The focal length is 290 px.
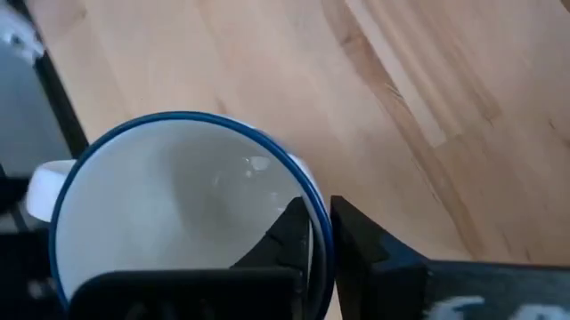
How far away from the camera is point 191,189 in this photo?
0.375 ft

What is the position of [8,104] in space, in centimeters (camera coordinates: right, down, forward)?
(-26.3, -5.2, 26.7)

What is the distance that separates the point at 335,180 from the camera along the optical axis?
18.1 cm

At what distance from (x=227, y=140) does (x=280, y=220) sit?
37 mm

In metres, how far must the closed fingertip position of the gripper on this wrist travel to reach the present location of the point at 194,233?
0.052

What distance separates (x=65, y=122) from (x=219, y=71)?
0.155 metres

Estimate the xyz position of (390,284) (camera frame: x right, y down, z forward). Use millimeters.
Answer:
(17, 21, 49)

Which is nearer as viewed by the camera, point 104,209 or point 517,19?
point 104,209

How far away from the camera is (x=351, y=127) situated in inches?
6.97

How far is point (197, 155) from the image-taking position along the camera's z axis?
10.7 centimetres

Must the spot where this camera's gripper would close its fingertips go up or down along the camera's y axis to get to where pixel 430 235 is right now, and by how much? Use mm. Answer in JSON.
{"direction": "down", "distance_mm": 25}

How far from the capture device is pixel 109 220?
102 millimetres

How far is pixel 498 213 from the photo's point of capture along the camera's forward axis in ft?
0.512

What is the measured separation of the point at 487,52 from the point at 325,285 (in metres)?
0.154

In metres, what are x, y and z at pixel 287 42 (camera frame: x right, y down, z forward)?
(-0.002, -0.077, 0.187)

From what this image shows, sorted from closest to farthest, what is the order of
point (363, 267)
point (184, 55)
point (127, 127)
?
point (363, 267), point (127, 127), point (184, 55)

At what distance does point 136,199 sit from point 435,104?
0.158 meters

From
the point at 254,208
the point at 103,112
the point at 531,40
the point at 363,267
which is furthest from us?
the point at 103,112

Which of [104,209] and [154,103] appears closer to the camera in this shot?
[104,209]

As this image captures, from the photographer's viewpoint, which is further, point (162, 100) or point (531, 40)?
point (162, 100)

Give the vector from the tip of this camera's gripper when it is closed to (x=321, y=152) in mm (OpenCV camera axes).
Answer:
(9, -23, 74)

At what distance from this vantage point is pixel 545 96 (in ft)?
0.484

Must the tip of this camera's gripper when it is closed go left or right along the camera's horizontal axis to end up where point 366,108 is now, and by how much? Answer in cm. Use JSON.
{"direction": "right", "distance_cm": 3.5}

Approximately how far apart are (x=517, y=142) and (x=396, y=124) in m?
0.062

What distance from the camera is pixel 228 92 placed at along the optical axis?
20.0 cm

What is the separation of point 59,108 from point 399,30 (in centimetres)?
27.9

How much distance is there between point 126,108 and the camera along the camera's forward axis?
0.227 m
